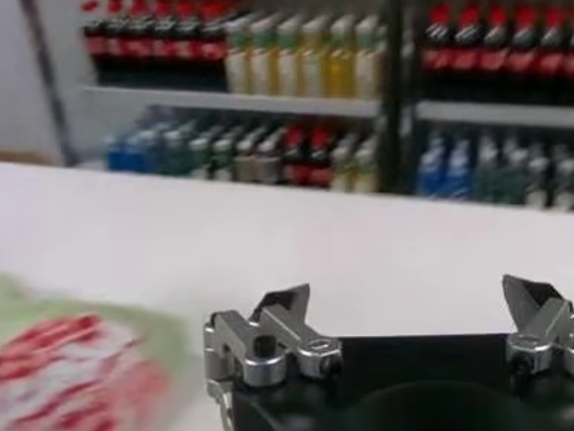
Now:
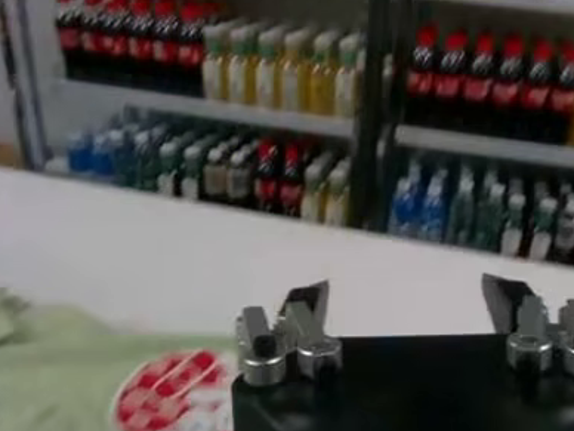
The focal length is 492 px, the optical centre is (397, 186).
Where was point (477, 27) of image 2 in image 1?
[487, 0]
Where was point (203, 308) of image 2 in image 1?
[299, 271]
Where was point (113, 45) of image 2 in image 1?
[139, 47]
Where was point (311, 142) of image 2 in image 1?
[336, 125]
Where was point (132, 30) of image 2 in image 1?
[156, 32]
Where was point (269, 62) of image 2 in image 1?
[291, 52]
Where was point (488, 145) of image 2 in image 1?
[507, 113]
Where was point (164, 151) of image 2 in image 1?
[195, 146]
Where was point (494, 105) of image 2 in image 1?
[511, 74]
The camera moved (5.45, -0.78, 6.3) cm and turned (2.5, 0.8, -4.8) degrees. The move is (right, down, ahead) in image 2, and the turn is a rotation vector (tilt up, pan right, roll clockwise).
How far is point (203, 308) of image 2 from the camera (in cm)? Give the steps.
Match in image 1: (299, 271)
Lens distortion: small
With the camera's turn undone = (299, 271) rotated by (-2.5, -0.8, 4.8) degrees = (283, 285)
Disparity in x = 283 - 203 = 80 px
Pixels from centre = 283 - 397 = -114 px
Depth = (focal length · move right - pixels from centre · move ahead) / disparity = (492 · 5.45 - (-114) · 6.3) / 80 = (2681.4 - (-718.2)) / 80 = 3399.6 / 80 = 42.5 cm
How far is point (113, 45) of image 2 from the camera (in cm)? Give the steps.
Match in image 1: (139, 47)
Lens distortion: small
With the camera's turn undone = (139, 47) rotated by (-2.5, -0.8, 4.8) degrees = (145, 48)
Disparity in x = 145 - 113 = 32 px
Pixels from centre = 145 - 397 = -252 px
Depth = (focal length · move right - pixels from centre · move ahead) / disparity = (492 · 5.45 - (-252) · 6.3) / 32 = (2681.4 - (-1587.6)) / 32 = 4269 / 32 = 133.4 cm
